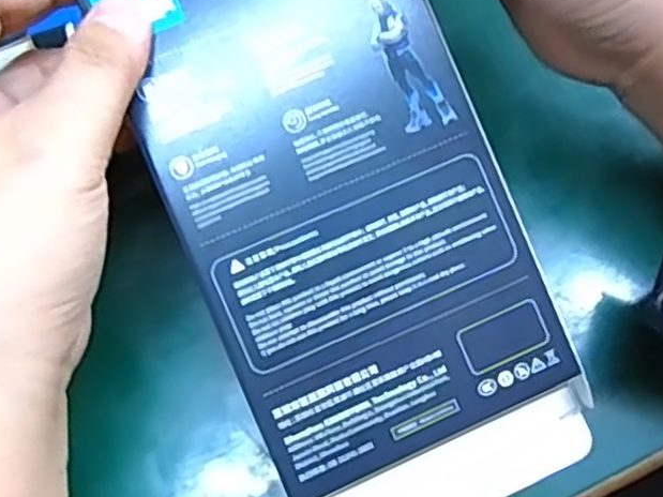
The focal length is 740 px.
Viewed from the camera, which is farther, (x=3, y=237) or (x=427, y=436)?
(x=427, y=436)

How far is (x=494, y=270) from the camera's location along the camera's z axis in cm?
22.1

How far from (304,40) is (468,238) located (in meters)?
0.077

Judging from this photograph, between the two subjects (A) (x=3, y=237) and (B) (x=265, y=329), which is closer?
(A) (x=3, y=237)

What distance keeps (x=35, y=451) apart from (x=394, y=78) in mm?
139

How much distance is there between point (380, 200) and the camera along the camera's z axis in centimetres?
21.9

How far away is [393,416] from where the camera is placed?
0.219m

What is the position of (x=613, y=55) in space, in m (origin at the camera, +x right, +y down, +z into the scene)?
(0.078, -0.054, 0.202)

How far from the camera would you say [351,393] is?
0.219 m

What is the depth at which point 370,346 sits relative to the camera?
8.62 inches

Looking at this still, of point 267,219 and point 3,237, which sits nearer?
point 3,237

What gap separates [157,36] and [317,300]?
90 millimetres

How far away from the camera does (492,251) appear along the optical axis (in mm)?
221

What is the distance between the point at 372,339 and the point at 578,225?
0.095 metres

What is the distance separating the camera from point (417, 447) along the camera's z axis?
8.70 inches

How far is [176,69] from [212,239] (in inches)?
2.02

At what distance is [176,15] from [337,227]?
0.258 ft

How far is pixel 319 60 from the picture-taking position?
0.217 m

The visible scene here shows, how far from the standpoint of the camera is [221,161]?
216 mm

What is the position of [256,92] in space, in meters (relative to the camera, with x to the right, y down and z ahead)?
(-0.022, -0.046, 0.218)

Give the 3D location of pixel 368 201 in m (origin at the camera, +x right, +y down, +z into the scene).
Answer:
(0.011, -0.014, 0.218)
